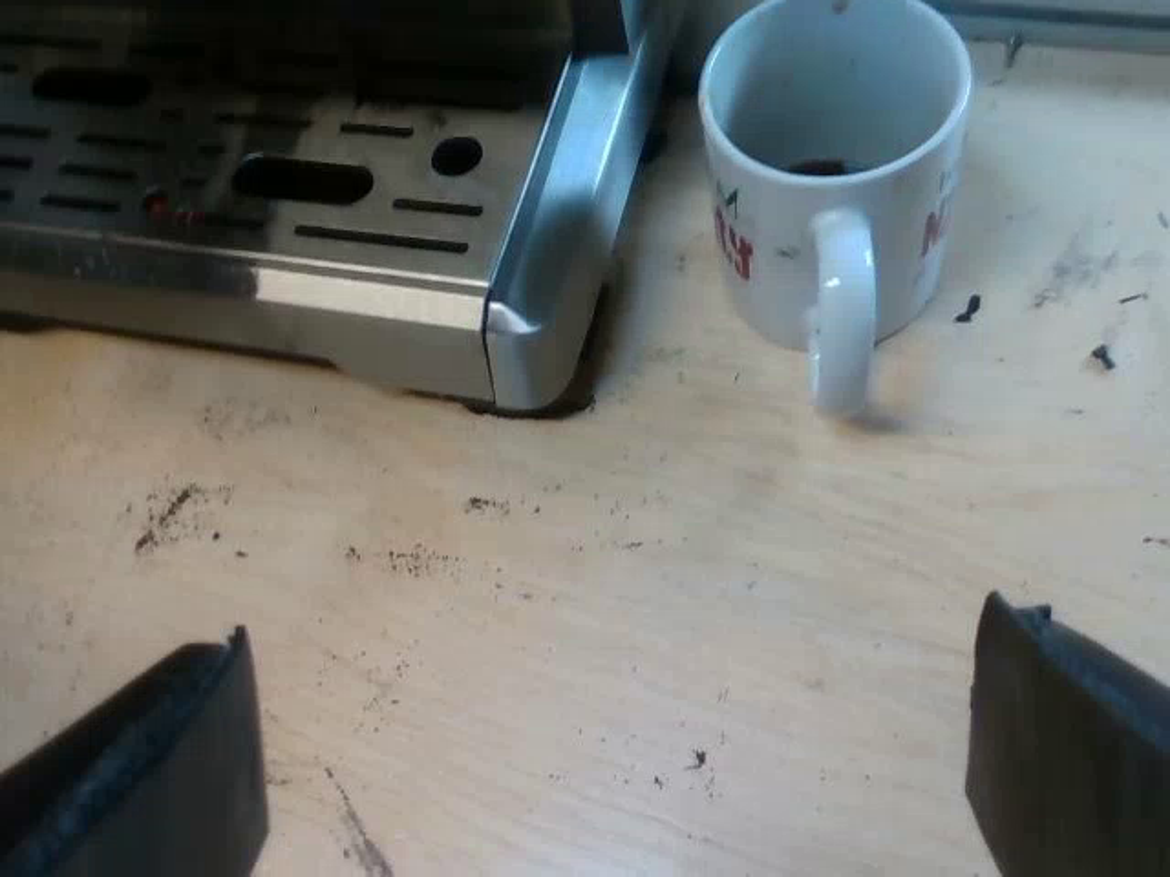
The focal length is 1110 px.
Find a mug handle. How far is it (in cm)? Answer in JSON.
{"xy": [841, 320], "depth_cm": 33.2}
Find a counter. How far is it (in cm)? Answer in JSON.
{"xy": [604, 603], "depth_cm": 38.5}
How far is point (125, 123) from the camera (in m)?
0.45
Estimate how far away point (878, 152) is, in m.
0.41
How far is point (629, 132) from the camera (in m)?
0.43
